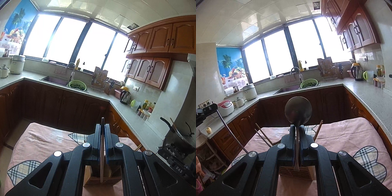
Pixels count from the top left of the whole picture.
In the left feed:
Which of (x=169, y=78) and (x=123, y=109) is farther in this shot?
(x=123, y=109)

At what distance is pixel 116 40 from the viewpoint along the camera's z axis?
2153 millimetres

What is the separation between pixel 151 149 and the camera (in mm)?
552

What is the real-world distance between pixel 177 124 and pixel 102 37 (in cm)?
242.5

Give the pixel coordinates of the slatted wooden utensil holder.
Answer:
[109,180]

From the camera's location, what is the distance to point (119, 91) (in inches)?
80.17

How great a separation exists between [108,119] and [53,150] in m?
1.173

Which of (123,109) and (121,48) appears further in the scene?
(121,48)

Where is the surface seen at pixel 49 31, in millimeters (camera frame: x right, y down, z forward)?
(-1246, -1717, 1700)

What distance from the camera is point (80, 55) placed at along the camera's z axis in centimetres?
210.3

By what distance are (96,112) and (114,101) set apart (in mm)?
372

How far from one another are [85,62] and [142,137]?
6.550ft

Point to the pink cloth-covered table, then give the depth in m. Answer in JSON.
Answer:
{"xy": [40, 144], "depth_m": 0.369}

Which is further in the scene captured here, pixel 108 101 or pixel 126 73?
pixel 126 73

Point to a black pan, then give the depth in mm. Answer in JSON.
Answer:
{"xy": [178, 138], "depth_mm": 532}

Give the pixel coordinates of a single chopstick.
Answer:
[101, 150]

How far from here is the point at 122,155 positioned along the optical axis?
6.4 cm

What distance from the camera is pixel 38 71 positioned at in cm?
175.5

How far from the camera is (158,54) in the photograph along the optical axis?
101.2 cm

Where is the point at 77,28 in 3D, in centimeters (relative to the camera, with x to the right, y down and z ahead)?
(-53.9, -176.0, 185.6)

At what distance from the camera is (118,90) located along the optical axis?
2098mm
